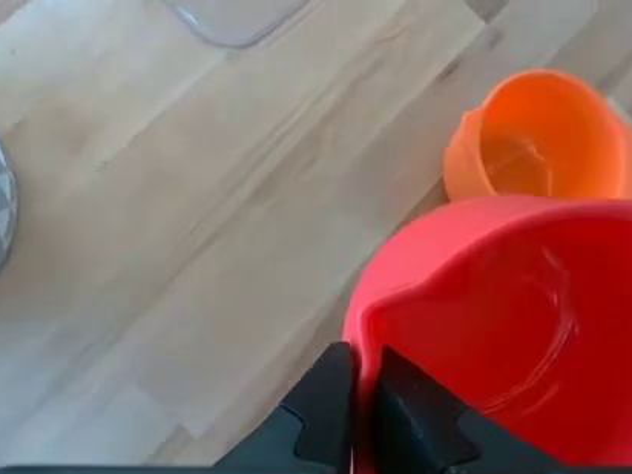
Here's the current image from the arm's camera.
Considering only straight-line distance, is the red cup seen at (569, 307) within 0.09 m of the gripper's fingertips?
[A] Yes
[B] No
A
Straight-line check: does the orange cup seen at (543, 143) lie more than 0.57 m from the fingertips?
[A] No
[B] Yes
A
